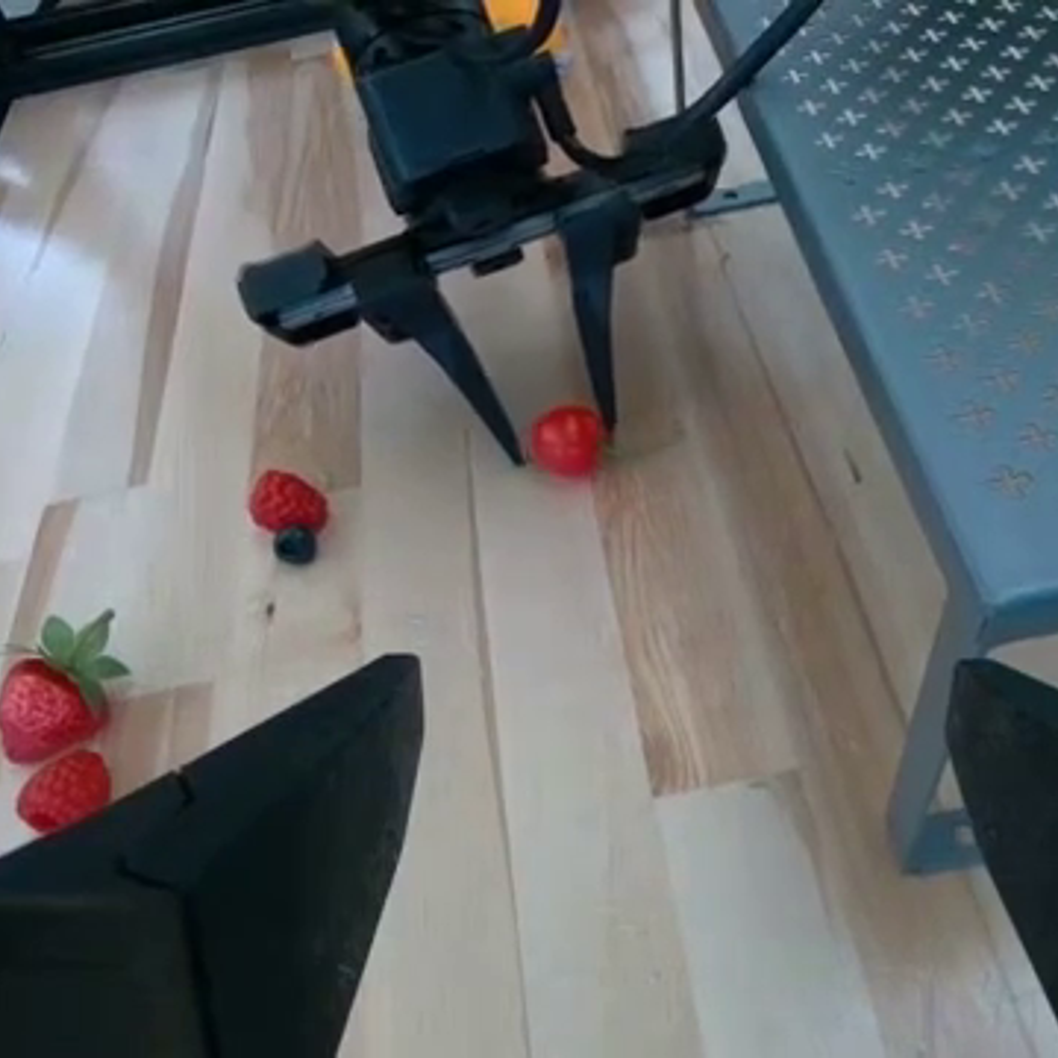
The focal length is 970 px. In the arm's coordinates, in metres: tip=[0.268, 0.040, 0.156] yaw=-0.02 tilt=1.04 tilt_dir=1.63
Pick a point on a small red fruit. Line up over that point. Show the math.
Small red fruit: pixel (568, 430)
Going straight down, the gripper lands at: (741, 1020)
Offset right in the picture ≈ -0.045 m
Offset up in the picture ≈ 0.189 m
Picture right, in the arm's axes = (cos(yaw), sin(yaw)) = (cos(-0.02), sin(-0.02)) = (1.000, -0.020)
Picture up, in the arm's axes = (-sin(yaw), cos(yaw)) = (0.020, 1.000)
Move = offset right × picture right + offset up × picture up = -0.045 × (1.000, -0.020) + 0.189 × (0.020, 1.000) = (-0.041, 0.190) m
New position = tip + move = (0.268, 0.040) + (-0.041, 0.190) = (0.227, 0.230) m
Distance to move = √((-0.041)² + 0.190²) = 0.194 m
Lined up before moving (within 0.02 m)? 0.194 ≥ 0.02, so no
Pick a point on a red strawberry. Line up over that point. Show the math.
Red strawberry: pixel (63, 794)
Going straight down, the gripper lands at: (741, 1020)
Offset right in the picture ≈ -0.195 m
Offset up in the picture ≈ 0.063 m
Picture right, in the arm's axes = (cos(yaw), sin(yaw)) = (cos(-0.02), sin(-0.02)) = (1.000, -0.020)
Picture up, in the arm's axes = (-sin(yaw), cos(yaw)) = (0.020, 1.000)
Move = offset right × picture right + offset up × picture up = -0.195 × (1.000, -0.020) + 0.063 × (0.020, 1.000) = (-0.194, 0.067) m
New position = tip + move = (0.268, 0.040) + (-0.194, 0.067) = (0.074, 0.107) m
Distance to move = √((-0.194)² + 0.067²) = 0.205 m
Lined up before moving (within 0.02 m)? 0.205 ≥ 0.02, so no
